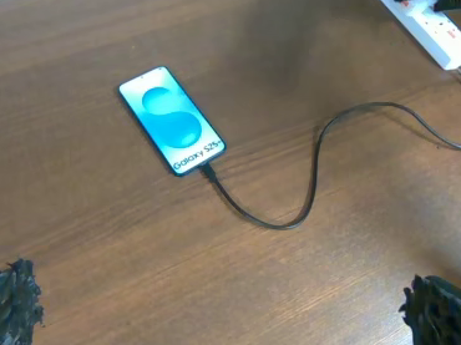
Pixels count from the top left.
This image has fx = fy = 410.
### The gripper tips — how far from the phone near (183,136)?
0.429 meters

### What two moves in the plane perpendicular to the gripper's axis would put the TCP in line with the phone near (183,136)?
0.059 meters left, 0.138 meters down

